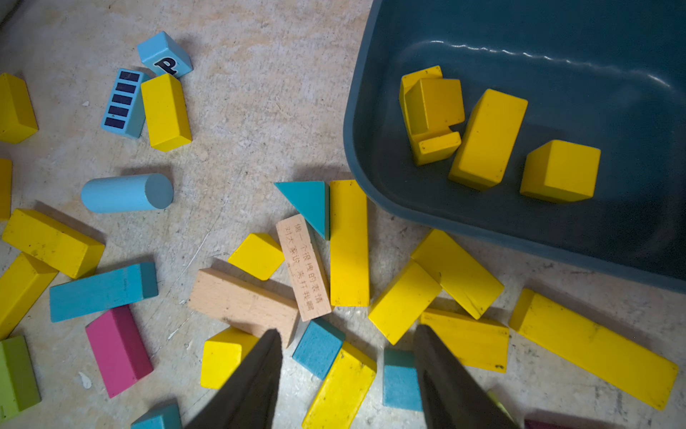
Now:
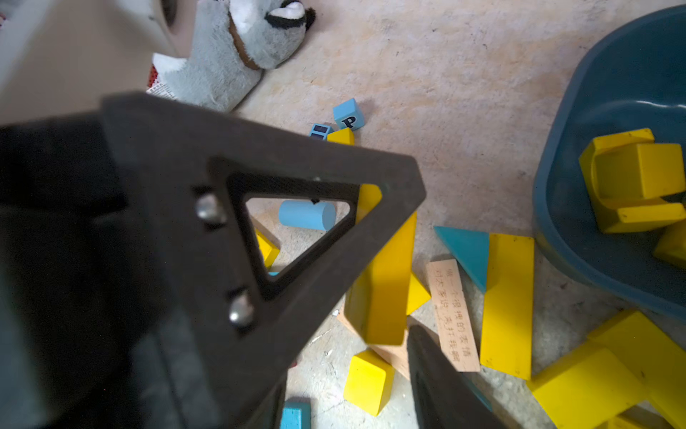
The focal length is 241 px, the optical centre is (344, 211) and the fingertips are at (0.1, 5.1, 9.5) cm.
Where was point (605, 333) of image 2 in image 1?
[417, 250]
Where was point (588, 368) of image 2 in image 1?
[404, 281]
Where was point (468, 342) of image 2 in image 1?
[320, 289]
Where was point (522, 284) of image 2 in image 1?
[359, 224]
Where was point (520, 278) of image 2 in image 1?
[357, 219]
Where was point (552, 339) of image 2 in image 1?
[387, 264]
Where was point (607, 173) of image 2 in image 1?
[411, 109]
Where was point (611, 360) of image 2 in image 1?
[419, 271]
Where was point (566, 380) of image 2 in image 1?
[390, 296]
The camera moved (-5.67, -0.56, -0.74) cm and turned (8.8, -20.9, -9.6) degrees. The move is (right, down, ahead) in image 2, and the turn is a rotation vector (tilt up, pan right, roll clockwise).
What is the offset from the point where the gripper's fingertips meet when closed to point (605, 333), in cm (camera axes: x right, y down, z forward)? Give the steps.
Match in image 1: (417, 250)
Lens distortion: small
Without the rotation = (417, 250) rotated by (-8.8, 20.9, 9.6) degrees = (523, 326)
Parallax in x = 523 - 605 = -82 px
Pixels from centre = 523 - 344 = 179 px
Depth = (focal length * move right - pixels from centre * move ahead) / parallax = (241 * (-5.67) - 179 * (-0.74)) / (-82) = (-1366.47 - (-132.46)) / (-82) = -1234.01 / (-82) = 15.0 cm
Right of the camera ~ 16.3 cm
Down from the camera ~ 7.2 cm
Offset = (right, down, depth) - fingertips = (16.3, 7.2, 15.0) - (0.1, 5.1, 9.5) = (16.2, 2.1, 5.5) cm
If I closed now, would that point be between the fingertips? no
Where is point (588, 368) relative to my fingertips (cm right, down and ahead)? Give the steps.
Match in image 1: (404, 281)
Lens distortion: small
Without the rotation = (404, 281) rotated by (-8.8, 20.9, 9.6) degrees = (500, 361)
Parallax in x = 500 - 588 = -88 px
Pixels from centre = 500 - 344 = 156 px
Depth = (focal length * move right - pixels from centre * move ahead) / parallax = (241 * (-5.67) - 156 * (-0.74)) / (-88) = (-1366.47 - (-115.44)) / (-88) = -1251.03 / (-88) = 14.2 cm
Right of the camera ~ 14.5 cm
Down from the camera ~ 8.6 cm
Offset = (right, down, depth) - fingertips = (14.5, 8.6, 14.2) - (0.1, 5.1, 9.5) = (14.4, 3.5, 4.7) cm
If I closed now, would that point be between the fingertips? no
